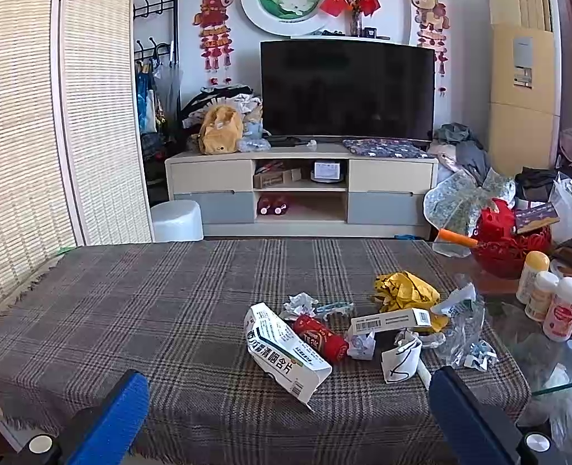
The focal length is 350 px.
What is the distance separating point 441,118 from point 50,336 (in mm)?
2379

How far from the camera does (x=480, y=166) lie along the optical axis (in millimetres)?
1831

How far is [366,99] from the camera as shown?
1.995 metres

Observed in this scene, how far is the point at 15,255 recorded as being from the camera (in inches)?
31.22

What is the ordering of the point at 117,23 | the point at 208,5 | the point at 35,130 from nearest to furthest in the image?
1. the point at 35,130
2. the point at 117,23
3. the point at 208,5

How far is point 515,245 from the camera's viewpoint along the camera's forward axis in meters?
0.584

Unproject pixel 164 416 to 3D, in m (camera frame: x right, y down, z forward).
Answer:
(-0.157, 0.230, 0.376)

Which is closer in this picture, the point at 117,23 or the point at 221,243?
the point at 221,243

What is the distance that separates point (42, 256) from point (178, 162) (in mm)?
1033

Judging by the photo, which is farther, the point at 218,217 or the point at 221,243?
the point at 218,217

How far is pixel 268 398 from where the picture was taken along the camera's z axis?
15.33 inches

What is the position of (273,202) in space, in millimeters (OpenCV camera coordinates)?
(-71, -175, 2008)

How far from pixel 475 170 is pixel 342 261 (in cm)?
153.5

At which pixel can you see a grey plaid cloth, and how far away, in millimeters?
[178, 305], 595 millimeters

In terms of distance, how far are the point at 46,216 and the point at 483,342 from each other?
1.141 meters

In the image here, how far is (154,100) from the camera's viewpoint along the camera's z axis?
6.802 feet

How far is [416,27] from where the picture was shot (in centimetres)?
190.4

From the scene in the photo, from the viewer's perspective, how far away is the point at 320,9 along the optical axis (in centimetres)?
191.0
